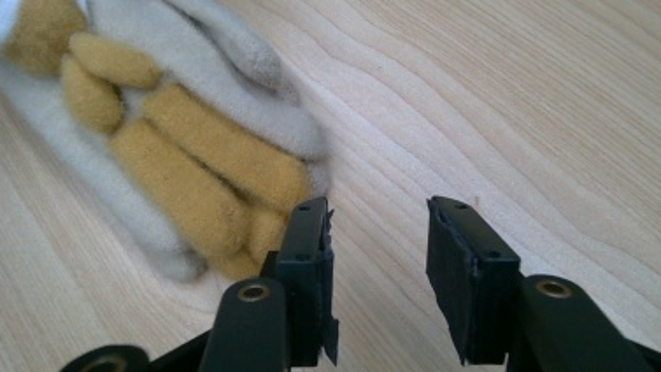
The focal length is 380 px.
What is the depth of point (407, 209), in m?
0.153
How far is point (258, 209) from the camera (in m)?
0.139
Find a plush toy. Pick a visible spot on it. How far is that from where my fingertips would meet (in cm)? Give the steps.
Where the fingertips would meet: at (376, 223), depth ≈ 11.2 cm
Plush toy: at (139, 76), depth ≈ 13.3 cm
Forward = object depth − fingertip depth = 13.3 − 11.2 = 2.1 cm
Right of the fingertips ≈ -8.2 cm
Down from the fingertips ≈ -5.1 cm
Straight-line distance = √(forward² + right² + down²) = √(2.1² + (-8.2)² + (-5.1)²) = 9.9 cm
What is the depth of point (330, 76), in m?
0.177
